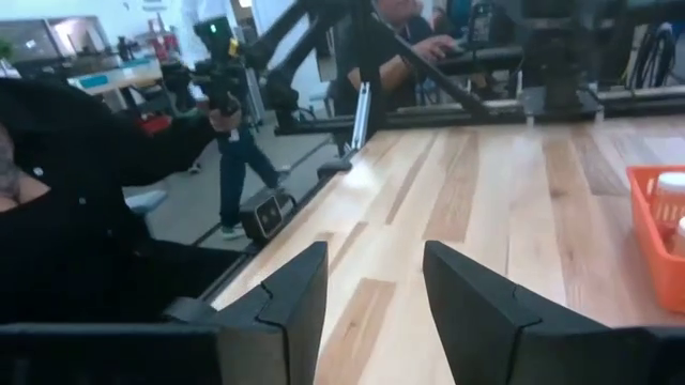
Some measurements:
Give the along-axis distance from the fingertip plane to the white cap at pixel <665, 185>. Report lengths in m. Leave out the unit.

0.18

By how much should the gripper move forward to bring its tips level with the basket at pixel <655, 230>? Report lengths in m. Leave out the unit.

0.13

how far is the basket at pixel <655, 230> off the gripper centerline, left or right? Report lengths in m. Leave out the unit. Positive means right.

0.21

Relative to my fingertips, how far to the side is the white cap at pixel <665, 185>? Report lengths in m. Leave out the unit. Count right as positive.

0.26

